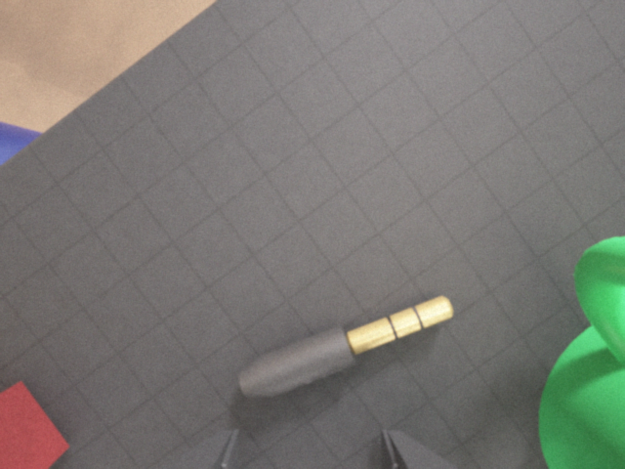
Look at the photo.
Of the surface at (24,141) and the plug @ (333,351), the more remote from the camera is the surface at (24,141).
The distance between the lens and the surface at (401,234) is 12.3 centimeters.
A straight line from the plug @ (333,351) to the surface at (96,66) would be 73.0 centimeters long.
